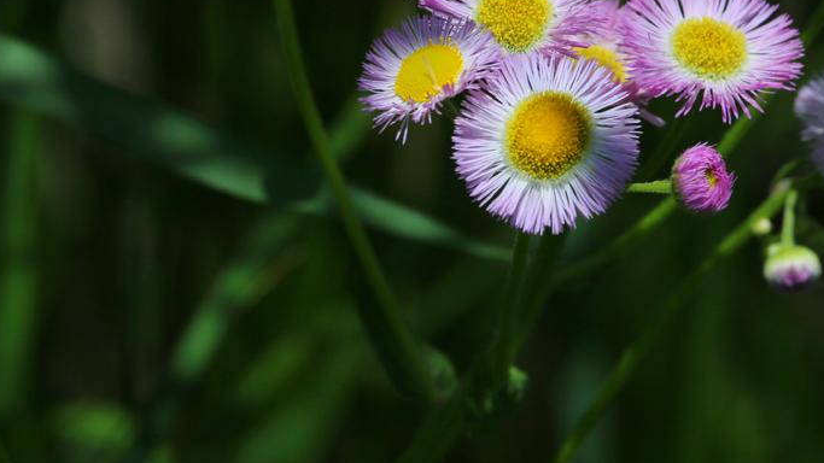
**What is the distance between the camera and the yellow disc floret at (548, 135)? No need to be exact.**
18cm

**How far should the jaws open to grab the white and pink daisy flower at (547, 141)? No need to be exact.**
2cm

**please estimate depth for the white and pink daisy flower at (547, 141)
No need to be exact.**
18cm

